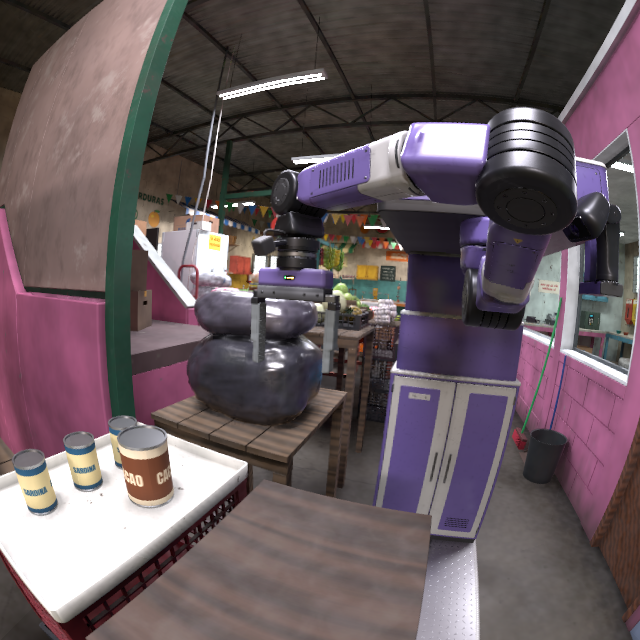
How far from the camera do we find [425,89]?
3866 mm

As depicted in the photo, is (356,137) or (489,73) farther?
(356,137)

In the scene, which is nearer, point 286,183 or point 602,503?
point 286,183

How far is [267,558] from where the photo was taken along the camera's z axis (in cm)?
33.7

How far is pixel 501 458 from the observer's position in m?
1.071

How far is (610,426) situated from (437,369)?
4.203 ft

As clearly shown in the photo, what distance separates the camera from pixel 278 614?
0.818 feet

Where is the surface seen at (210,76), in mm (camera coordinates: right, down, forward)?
(-1609, -3579, 3759)

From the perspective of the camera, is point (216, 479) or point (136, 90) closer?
point (216, 479)

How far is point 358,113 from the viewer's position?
490.5 centimetres

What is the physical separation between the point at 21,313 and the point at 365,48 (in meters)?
4.364

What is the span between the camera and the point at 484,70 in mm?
3095

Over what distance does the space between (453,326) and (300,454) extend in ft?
5.503

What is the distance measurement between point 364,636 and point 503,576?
1.456 meters

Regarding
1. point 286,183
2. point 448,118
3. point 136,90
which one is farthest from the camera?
point 448,118

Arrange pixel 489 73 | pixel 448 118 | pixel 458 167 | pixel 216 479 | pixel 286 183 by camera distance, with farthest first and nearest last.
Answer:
pixel 448 118 > pixel 489 73 > pixel 216 479 > pixel 286 183 > pixel 458 167

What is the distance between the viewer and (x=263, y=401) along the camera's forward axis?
0.992 m

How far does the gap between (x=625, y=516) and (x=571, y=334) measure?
1.615 metres

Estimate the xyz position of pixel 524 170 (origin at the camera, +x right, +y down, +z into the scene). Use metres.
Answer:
(0.165, -0.121, 0.213)

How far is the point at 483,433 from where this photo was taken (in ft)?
3.567

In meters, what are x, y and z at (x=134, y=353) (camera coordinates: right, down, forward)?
(-0.856, 0.155, 1.358)

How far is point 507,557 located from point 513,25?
4.588 meters

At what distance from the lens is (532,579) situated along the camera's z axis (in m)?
0.979
